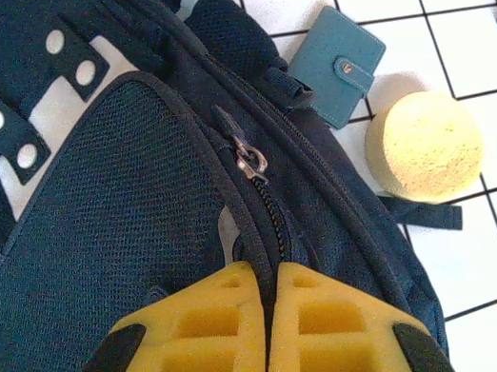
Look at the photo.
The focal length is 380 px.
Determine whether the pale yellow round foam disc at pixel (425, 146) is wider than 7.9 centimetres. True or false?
true

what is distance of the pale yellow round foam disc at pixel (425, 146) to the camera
33.8 centimetres

